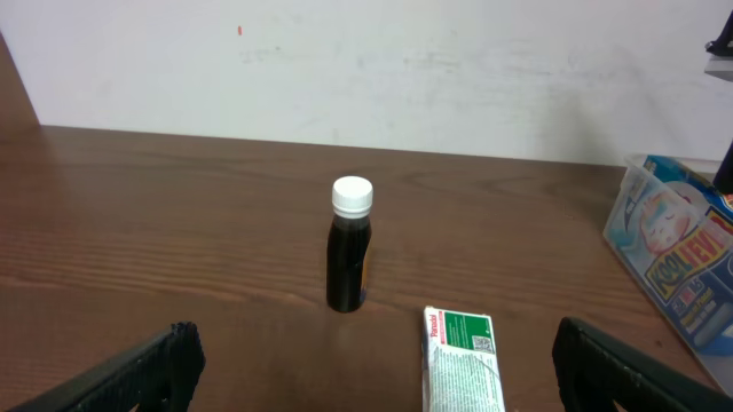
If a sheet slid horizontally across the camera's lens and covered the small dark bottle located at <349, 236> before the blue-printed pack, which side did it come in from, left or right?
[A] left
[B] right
[A]
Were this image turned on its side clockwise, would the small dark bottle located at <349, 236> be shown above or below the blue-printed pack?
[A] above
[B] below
[A]
